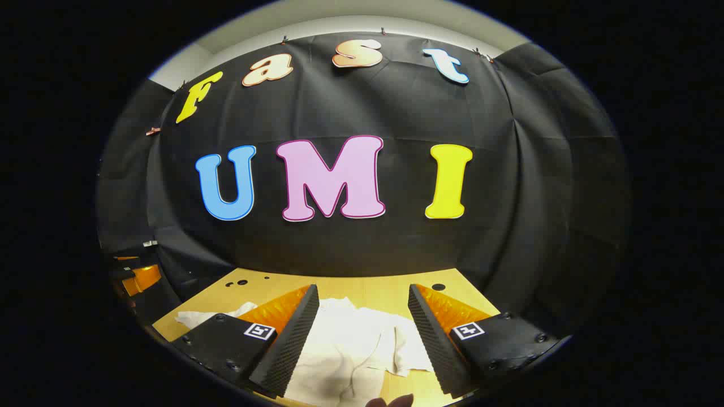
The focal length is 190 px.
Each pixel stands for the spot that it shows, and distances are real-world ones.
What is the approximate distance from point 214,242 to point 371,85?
1016 mm

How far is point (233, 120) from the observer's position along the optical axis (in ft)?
1.602

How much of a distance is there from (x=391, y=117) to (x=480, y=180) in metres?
0.455

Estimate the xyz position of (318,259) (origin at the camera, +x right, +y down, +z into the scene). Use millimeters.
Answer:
(-181, 239, 706)

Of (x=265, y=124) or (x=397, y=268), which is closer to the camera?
(x=265, y=124)

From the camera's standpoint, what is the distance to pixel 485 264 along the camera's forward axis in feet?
2.351

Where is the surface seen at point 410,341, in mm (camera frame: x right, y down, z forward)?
(122, 383, 330)

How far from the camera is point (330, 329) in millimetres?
409

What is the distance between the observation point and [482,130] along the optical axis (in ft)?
1.898

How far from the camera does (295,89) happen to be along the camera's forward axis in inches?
20.05

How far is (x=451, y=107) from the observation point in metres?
0.558

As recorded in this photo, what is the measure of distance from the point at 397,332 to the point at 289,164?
2.246 feet

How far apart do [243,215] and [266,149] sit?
300 millimetres

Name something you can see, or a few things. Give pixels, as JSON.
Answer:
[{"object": "garment", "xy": [193, 318]}]

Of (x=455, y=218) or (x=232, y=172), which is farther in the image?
(x=455, y=218)

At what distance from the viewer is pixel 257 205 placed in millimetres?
612

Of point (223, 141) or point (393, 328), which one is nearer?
point (393, 328)

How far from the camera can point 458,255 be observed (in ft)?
2.373
